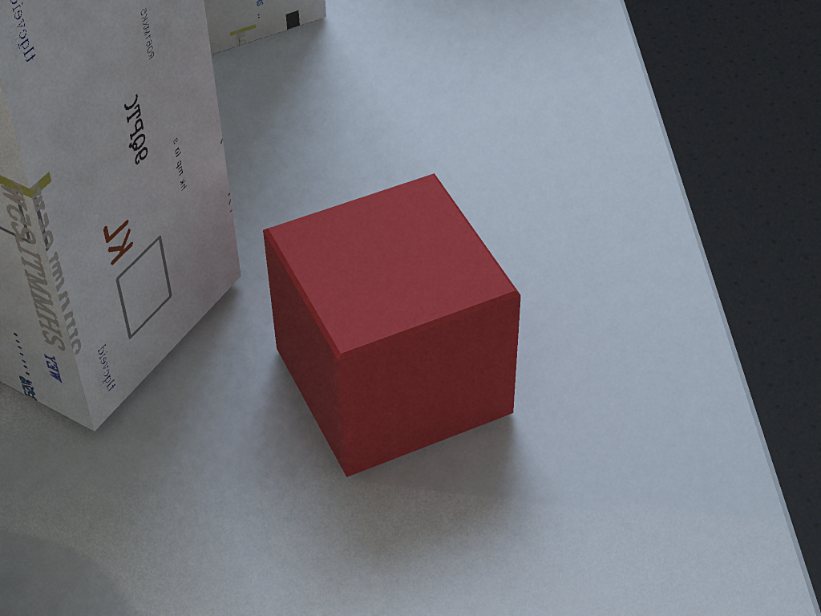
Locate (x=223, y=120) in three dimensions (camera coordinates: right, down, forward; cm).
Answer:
(-5.9, -5.9, 47.9)

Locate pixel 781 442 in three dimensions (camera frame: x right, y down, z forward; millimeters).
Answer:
(313, 113, 1289)

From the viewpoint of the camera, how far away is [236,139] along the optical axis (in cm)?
47.3

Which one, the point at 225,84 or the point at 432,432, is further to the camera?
the point at 225,84

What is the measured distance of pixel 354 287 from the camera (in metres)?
0.365

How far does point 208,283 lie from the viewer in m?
0.414

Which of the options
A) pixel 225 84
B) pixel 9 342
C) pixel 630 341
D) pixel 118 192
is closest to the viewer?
pixel 118 192

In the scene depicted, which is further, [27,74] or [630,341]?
[630,341]

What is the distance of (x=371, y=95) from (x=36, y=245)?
168mm

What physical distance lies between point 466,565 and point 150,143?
0.414 feet

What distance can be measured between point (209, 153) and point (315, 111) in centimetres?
9.8

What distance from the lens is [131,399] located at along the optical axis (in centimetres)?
40.4

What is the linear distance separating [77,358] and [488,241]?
0.129m

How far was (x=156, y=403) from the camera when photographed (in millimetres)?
403

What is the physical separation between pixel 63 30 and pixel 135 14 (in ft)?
0.077

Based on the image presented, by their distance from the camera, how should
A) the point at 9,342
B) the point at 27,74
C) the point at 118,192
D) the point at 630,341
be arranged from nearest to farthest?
the point at 27,74 < the point at 118,192 < the point at 9,342 < the point at 630,341

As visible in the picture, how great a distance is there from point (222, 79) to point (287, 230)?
0.426 ft

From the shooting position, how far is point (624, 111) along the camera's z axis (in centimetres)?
48.0

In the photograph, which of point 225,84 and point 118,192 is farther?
point 225,84

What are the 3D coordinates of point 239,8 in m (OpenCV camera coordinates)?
(-0.055, -0.097, 0.492)

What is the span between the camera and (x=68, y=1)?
316 mm

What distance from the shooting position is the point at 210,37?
49.5 centimetres

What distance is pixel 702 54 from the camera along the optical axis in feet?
5.376
